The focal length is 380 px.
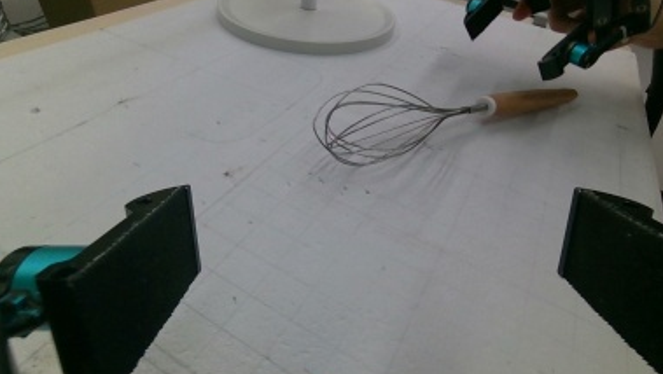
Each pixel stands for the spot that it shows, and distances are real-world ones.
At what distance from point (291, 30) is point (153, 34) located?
0.455 ft

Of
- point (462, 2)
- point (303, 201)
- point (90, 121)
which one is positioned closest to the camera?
point (303, 201)

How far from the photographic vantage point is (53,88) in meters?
0.294

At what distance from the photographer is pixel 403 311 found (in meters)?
0.184

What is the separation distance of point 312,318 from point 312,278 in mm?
22

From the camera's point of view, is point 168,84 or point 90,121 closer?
point 90,121

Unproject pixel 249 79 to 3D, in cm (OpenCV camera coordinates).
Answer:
(-7.2, -9.5, 33.5)

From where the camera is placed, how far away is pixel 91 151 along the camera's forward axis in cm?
24.6

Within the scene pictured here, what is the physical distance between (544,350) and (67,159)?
28.7cm

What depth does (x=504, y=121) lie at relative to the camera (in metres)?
0.327

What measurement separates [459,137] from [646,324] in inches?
9.67

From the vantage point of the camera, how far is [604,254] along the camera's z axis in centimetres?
7.8

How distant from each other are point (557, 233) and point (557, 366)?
0.090 m

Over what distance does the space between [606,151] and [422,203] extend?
7.53 inches

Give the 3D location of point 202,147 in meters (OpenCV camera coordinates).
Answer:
(-0.088, -0.027, 0.259)

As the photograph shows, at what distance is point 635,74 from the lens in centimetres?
44.6

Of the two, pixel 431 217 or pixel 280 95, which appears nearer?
pixel 431 217

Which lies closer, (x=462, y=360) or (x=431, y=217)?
(x=462, y=360)

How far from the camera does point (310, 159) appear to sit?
10.29 inches

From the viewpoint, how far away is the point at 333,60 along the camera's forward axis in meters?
0.379

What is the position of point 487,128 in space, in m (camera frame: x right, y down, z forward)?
(0.131, -0.050, 0.316)

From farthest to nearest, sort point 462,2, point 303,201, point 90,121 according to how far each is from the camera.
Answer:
1. point 462,2
2. point 90,121
3. point 303,201

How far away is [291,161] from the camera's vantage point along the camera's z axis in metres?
0.258
